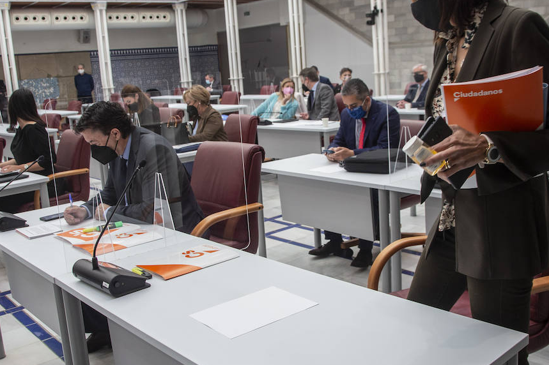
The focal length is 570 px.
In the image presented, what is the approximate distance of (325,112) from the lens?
6.59 meters

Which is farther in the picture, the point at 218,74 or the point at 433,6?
the point at 218,74

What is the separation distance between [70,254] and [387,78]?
8973mm

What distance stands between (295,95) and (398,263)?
16.3 ft

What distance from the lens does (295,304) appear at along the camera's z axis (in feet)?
5.41

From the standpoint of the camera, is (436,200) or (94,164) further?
(94,164)

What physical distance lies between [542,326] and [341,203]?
1.76m

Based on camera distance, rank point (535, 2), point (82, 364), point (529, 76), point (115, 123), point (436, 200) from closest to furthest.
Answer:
1. point (529, 76)
2. point (82, 364)
3. point (115, 123)
4. point (436, 200)
5. point (535, 2)

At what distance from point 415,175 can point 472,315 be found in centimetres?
192

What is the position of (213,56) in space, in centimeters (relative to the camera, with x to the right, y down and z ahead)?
(-210, -436, 1957)

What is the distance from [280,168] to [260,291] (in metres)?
2.14

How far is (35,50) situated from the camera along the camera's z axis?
54.3ft

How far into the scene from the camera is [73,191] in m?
4.60

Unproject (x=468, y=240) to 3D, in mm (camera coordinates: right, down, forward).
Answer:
(493, 147, 1426)

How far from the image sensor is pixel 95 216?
280 centimetres

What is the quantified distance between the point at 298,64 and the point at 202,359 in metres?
11.6

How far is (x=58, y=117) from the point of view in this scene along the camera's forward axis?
5209 mm

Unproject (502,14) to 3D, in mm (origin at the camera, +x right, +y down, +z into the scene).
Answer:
(555, -408, 1347)

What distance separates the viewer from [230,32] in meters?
14.2

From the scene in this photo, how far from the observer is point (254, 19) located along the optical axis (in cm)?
1840

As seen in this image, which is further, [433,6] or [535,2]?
[535,2]

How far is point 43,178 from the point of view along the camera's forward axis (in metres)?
4.13

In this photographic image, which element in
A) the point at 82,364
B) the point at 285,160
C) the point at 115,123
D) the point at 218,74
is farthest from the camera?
the point at 218,74
